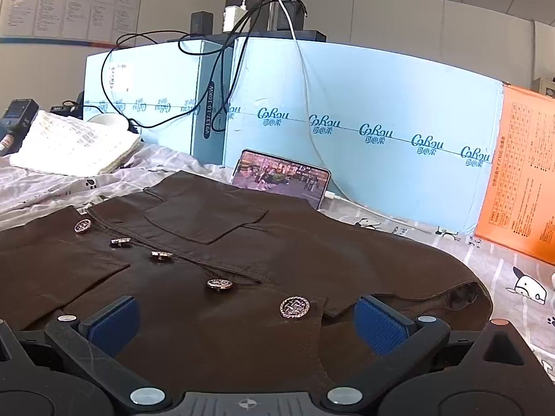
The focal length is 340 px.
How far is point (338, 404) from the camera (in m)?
0.052
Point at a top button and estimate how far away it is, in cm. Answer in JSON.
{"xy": [294, 307], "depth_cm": 22.9}
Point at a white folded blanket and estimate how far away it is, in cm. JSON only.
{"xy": [77, 145], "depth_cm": 61.2}
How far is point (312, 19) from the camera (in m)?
3.805
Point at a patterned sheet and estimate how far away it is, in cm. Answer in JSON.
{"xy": [526, 279], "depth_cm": 30.5}
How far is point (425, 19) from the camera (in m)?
3.078
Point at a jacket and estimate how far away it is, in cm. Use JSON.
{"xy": [211, 270], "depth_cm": 27.6}
